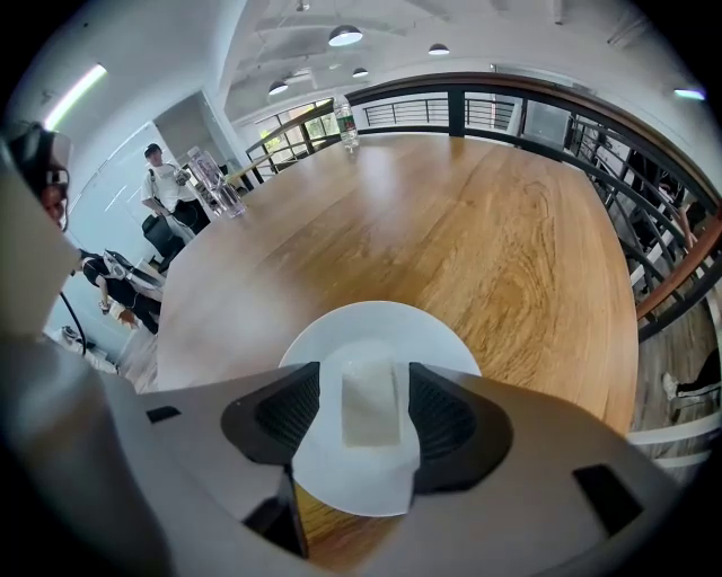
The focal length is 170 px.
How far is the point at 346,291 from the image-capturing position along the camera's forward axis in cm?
17.4

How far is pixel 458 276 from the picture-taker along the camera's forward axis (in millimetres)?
151

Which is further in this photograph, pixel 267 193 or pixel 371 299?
pixel 267 193

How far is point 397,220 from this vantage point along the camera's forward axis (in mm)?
220

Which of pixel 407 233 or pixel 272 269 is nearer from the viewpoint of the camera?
pixel 407 233

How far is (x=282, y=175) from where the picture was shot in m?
0.566

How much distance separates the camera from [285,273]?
215 millimetres

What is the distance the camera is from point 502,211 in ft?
0.606

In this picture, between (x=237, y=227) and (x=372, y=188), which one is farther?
(x=237, y=227)

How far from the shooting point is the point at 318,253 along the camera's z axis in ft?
0.725

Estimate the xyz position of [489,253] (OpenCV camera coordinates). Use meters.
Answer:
(0.136, -0.032, 0.156)

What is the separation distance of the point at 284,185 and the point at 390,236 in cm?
45.4

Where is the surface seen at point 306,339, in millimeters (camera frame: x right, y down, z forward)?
(-47, 48, 135)

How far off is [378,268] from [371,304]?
5.3 cm

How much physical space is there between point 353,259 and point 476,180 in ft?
0.870

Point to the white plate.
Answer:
(371, 488)

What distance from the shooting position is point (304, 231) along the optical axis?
0.263 meters

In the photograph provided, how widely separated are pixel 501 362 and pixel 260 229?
42.7 centimetres
